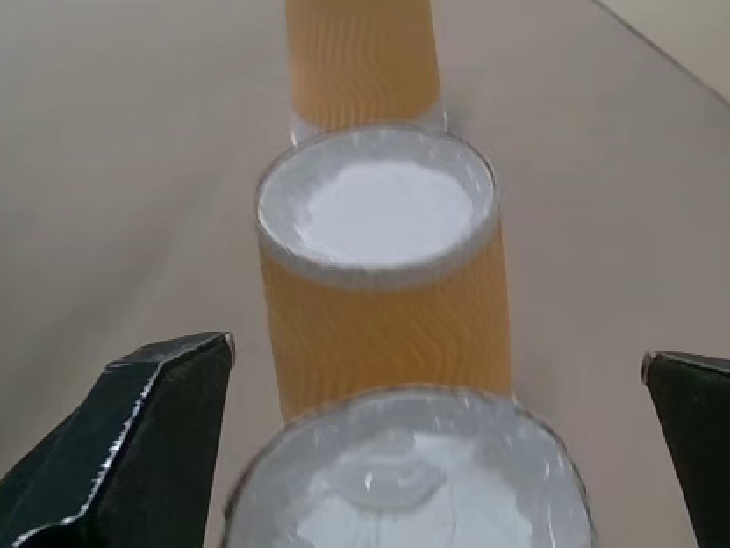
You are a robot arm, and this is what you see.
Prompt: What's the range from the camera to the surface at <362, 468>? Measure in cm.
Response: Close to 10.2 cm.

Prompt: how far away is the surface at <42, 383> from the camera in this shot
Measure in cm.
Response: Roughly 22.8 cm.

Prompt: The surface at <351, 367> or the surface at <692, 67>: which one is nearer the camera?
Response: It looks like the surface at <351, 367> is nearer.

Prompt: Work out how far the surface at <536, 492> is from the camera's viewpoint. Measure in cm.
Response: 9.6 cm or so.

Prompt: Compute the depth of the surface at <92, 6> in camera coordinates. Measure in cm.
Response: Close to 48.8 cm.

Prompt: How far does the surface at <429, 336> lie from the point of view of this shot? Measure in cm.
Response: It's about 15.2 cm away.

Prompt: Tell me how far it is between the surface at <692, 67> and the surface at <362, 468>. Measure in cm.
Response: Around 32.8 cm.

